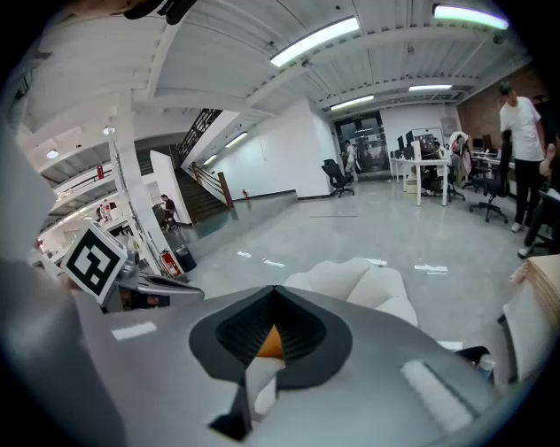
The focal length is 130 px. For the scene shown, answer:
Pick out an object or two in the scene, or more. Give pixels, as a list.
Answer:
- pillow [270,342]

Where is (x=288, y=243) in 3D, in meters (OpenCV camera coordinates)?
(0.112, 0.271, 1.765)

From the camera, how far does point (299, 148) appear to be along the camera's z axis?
3432 millimetres

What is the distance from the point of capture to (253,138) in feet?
13.536

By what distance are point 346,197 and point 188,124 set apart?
8490mm

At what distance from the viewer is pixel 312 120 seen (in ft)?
9.510

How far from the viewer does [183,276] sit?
1.396m

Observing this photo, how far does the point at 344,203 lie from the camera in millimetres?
2754

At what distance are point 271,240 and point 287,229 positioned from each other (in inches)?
14.67

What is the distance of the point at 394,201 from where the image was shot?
2098 mm

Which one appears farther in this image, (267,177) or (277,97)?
(267,177)

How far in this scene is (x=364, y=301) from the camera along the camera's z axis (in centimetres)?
39.3

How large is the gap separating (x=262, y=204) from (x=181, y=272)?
2.379 metres

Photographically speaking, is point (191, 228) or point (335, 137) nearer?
point (191, 228)

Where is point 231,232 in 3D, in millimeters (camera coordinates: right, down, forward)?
(-888, 165, 2380)

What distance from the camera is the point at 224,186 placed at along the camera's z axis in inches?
158.99

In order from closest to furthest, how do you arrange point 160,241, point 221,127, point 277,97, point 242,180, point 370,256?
1. point 370,256
2. point 160,241
3. point 277,97
4. point 221,127
5. point 242,180

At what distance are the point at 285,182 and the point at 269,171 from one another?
72.2 cm
